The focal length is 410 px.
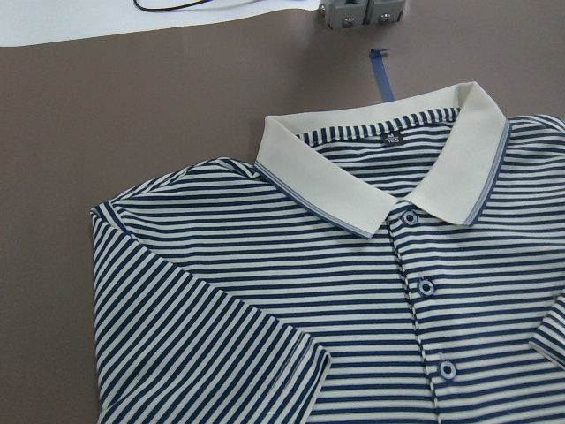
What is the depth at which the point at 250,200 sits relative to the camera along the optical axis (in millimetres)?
287

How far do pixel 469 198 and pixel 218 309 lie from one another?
18.6 centimetres

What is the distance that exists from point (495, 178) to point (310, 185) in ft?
0.434

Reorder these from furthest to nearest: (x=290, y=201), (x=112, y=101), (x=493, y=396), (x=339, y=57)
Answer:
(x=339, y=57), (x=112, y=101), (x=290, y=201), (x=493, y=396)

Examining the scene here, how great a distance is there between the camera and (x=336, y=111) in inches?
12.45

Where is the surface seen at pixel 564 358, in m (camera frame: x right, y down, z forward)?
(0.169, 0.086, 0.245)

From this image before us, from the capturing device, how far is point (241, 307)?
0.846ft

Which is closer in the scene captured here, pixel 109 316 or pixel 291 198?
pixel 109 316

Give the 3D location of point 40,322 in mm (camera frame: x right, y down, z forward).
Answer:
(-151, 67, 254)

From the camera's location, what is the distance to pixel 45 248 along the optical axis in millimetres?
276

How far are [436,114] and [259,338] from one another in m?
0.213

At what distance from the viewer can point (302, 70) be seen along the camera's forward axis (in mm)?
346

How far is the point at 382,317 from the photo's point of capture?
0.257 meters

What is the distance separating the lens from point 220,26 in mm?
366

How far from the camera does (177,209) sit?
28.4cm

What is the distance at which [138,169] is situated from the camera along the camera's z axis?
0.304m

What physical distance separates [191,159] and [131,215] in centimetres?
6.2

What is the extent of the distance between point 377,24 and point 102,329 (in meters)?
0.327

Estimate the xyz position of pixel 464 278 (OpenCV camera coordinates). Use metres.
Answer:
(0.119, 0.042, 0.268)

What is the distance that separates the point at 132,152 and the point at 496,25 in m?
0.338

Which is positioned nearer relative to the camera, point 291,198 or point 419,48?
point 291,198

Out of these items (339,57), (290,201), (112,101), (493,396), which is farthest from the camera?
(339,57)
